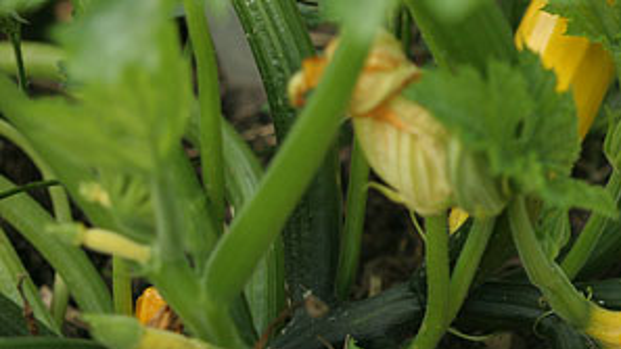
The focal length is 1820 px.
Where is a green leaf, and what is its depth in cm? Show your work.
Position in the image: (507, 118)
Endpoints: (425, 74), (576, 155)
Size in the image = √((576 − 425)² + (155 − 74)²) = 171 px
Real size ≈ 8.3 cm
Distance = focal length × real size / size in the image = 1820 × 8.3 / 171 = 88.3 cm
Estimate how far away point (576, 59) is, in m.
1.169
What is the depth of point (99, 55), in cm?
77.1
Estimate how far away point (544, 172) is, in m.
0.918
